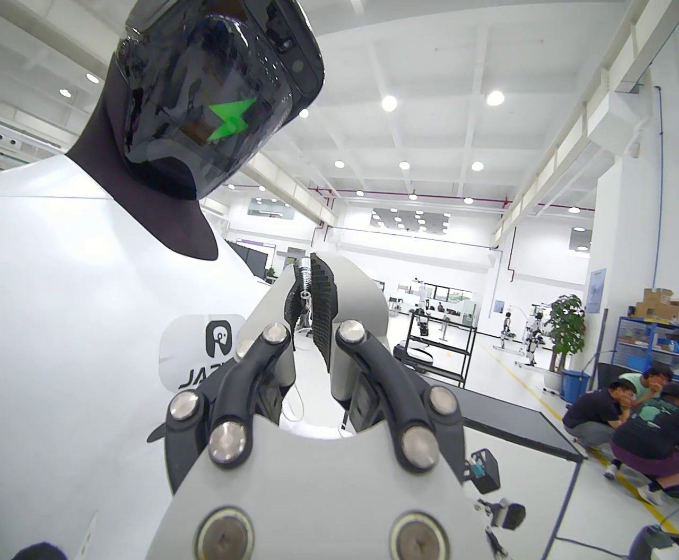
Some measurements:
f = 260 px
The real-world distance between the surface at column 525, row 160 and the surface at column 349, row 23 is approximately 4.30m.
In this image, the depth of the surface at column 349, row 23 is roughly 3.24m.
Measured in 3D, the distance from the surface at column 208, row 119 to the surface at column 398, row 144 is 5.90m.
